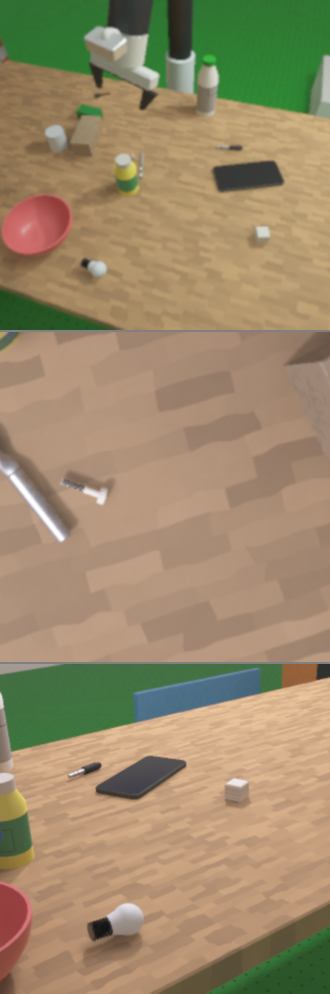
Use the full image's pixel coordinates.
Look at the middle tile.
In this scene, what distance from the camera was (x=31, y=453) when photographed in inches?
11.90

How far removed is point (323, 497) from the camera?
12.84 inches

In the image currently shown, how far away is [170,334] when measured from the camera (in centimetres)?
30.5

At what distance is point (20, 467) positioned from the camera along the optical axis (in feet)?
0.99

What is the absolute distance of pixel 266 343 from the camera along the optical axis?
312 mm

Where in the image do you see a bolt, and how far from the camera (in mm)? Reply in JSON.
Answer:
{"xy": [87, 490], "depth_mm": 303}
